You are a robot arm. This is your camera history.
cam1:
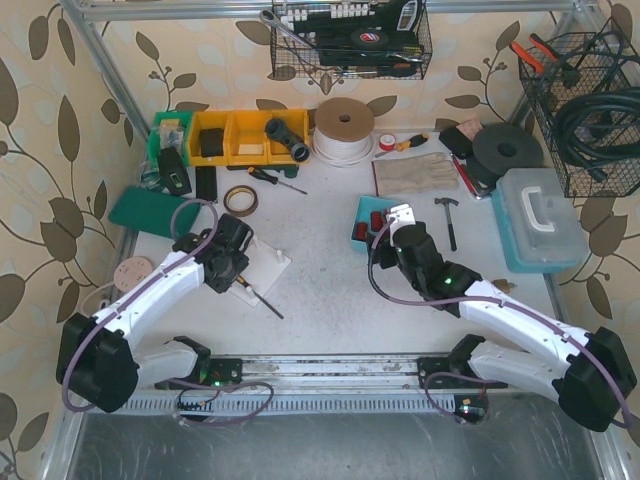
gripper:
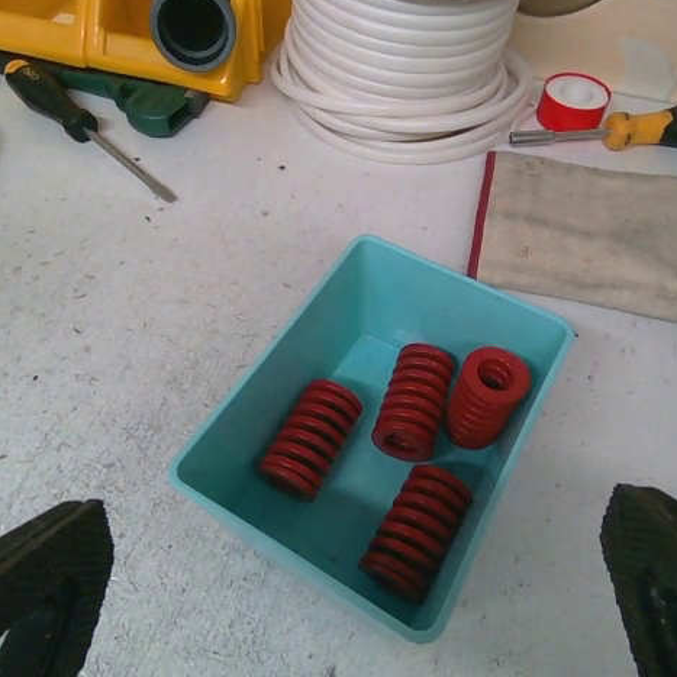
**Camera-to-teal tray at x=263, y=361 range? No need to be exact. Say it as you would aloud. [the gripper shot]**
two hundred twenty-nine millimetres

